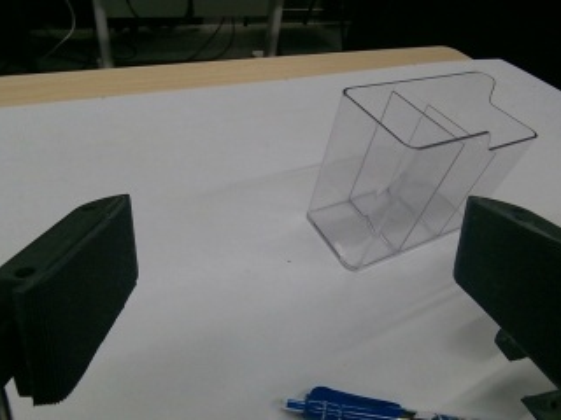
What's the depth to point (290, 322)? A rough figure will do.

around 0.22 metres

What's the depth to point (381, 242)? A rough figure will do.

around 0.24 metres

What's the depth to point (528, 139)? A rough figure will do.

around 0.24 metres

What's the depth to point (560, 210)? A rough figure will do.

around 0.34 metres

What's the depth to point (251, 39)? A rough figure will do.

around 2.04 metres

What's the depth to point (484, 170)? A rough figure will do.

around 0.25 metres

